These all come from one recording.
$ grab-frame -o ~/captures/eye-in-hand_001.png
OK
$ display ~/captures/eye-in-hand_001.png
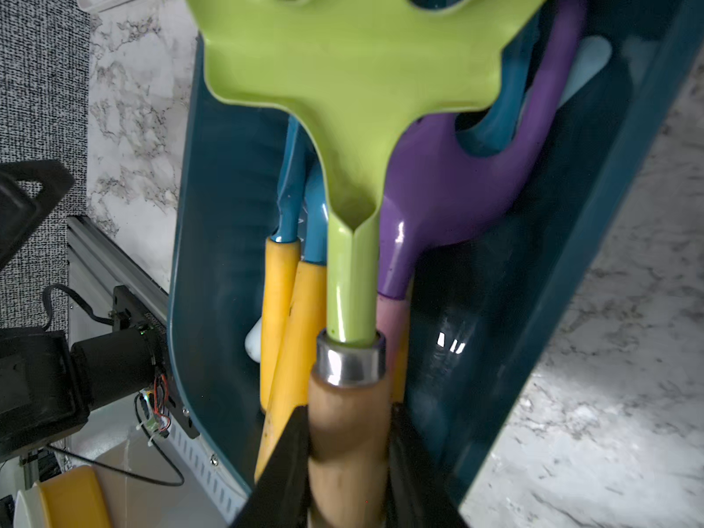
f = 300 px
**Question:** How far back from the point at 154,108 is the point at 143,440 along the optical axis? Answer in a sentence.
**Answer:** Taking the point at 154,108 as the reference, the point at 143,440 is farther away by 7.1 centimeters.

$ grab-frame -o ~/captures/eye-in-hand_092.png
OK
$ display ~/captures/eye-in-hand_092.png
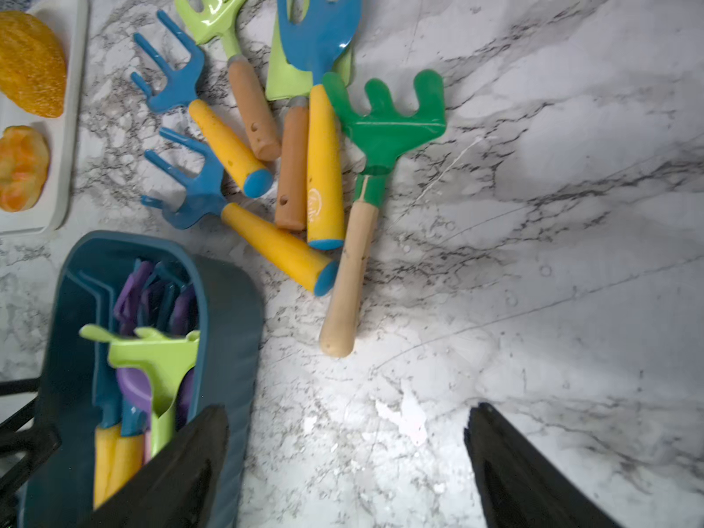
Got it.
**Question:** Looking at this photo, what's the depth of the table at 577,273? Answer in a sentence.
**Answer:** The camera is separated from the table at 577,273 by 15.6 centimeters.

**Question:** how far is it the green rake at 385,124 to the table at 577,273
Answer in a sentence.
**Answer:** The green rake at 385,124 and the table at 577,273 sit about 13.2 centimeters from each other.

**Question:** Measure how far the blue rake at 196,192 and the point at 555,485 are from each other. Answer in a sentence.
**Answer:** The blue rake at 196,192 and the point at 555,485 are 28.4 centimeters apart.

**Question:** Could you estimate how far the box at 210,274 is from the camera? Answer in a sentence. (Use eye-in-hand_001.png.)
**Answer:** Relative to the camera, the box at 210,274 sits at a depth of 17.0 centimeters.

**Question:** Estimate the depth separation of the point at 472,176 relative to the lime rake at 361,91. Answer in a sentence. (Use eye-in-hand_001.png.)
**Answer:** The depth of the point at 472,176 minus the depth of the lime rake at 361,91 comes out to 3.4 centimeters.

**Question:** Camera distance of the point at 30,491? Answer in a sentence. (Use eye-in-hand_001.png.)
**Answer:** The point at 30,491 lies at roughly 41.2 centimeters from the camera.

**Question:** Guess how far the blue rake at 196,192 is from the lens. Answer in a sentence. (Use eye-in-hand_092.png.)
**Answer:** Seen from the camera, the blue rake at 196,192 lies at a depth of 25.8 centimeters.

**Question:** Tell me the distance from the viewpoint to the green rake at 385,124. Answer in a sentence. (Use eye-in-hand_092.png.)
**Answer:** From where the picture was taken, the green rake at 385,124 is about 18.5 centimeters away.

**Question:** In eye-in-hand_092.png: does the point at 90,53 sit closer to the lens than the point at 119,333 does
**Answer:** no

